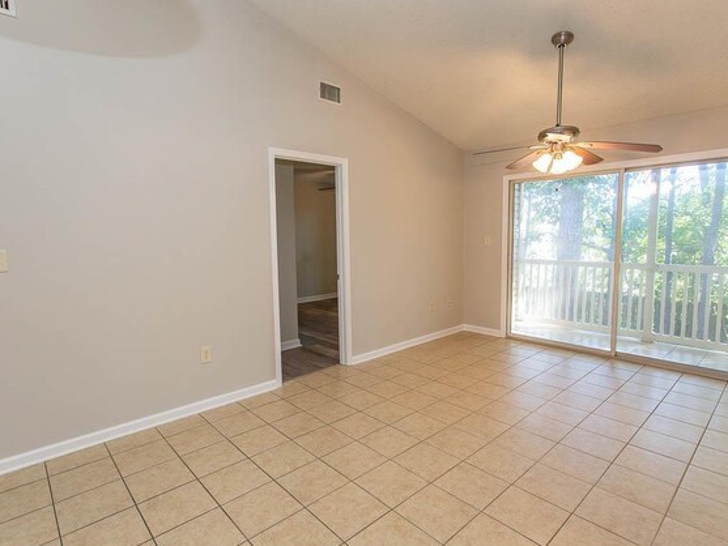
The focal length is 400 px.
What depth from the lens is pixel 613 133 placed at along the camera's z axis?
4.14m

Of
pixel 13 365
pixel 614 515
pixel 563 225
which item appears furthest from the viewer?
pixel 563 225

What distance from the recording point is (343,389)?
140 inches

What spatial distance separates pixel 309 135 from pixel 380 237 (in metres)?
1.32

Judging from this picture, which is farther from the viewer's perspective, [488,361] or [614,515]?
[488,361]

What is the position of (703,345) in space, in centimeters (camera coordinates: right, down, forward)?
(377, 81, 443)

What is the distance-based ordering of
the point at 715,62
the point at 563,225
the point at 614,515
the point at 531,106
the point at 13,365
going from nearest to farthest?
the point at 614,515 < the point at 13,365 < the point at 715,62 < the point at 531,106 < the point at 563,225

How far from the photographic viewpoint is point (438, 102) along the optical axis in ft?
13.7

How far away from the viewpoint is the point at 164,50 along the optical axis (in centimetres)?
281

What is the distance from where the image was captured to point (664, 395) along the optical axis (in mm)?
3386

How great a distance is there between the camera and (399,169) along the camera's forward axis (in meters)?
4.51

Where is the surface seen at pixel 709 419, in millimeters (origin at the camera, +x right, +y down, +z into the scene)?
(2534, 1079, 2927)

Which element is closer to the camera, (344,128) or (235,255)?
(235,255)

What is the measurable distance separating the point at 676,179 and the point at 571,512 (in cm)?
373

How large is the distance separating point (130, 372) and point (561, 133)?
3301mm

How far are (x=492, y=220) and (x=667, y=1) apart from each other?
292 cm

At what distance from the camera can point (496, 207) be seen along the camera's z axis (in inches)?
202

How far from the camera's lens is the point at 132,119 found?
272cm

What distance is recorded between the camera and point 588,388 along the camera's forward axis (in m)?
3.53

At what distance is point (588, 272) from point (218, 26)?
15.7 ft

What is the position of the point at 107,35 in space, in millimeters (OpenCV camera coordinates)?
(-1641, -1521, 2577)

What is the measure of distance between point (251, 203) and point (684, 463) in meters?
3.45
